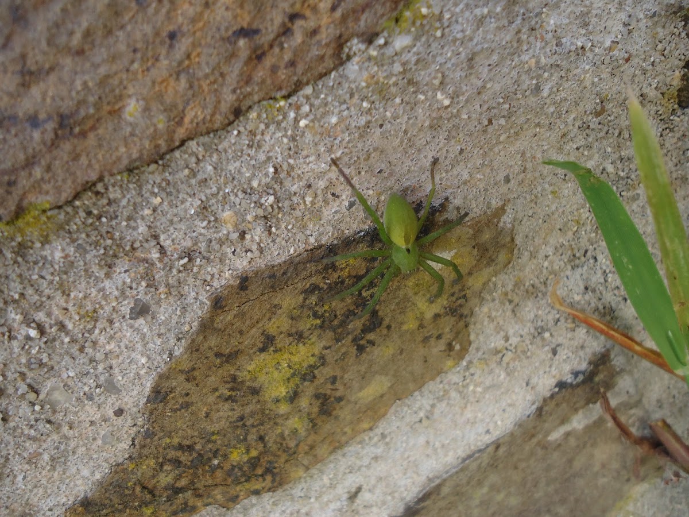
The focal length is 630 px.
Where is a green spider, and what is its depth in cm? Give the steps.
Location: (398, 243)
Endpoints: (362, 316), (434, 158)
Size in pixels = √((434 − 362)² + (316 − 158)²) = 174 px
Actual size ≈ 3.2 cm
Depth = focal length × actual size ÷ size in pixels = 630 × 3.2 ÷ 174 = 11.6 cm
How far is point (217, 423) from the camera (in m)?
0.12
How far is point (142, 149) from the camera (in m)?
0.10
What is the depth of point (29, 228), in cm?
9.6
